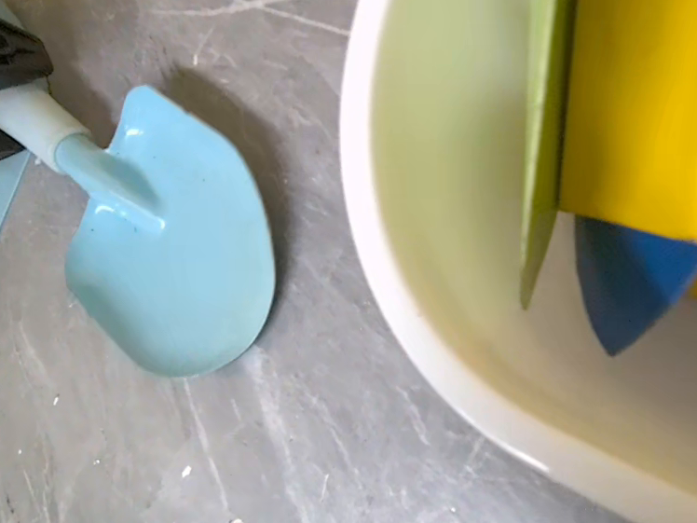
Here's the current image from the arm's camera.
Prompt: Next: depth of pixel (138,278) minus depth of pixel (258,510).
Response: 3.6 centimeters

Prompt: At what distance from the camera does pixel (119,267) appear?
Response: 22.8 centimeters

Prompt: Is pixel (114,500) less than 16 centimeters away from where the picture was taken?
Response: no

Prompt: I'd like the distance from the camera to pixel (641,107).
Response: 9.9 centimeters

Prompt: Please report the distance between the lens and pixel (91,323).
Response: 24.1 centimeters

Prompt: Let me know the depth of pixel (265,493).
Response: 18.7 centimeters

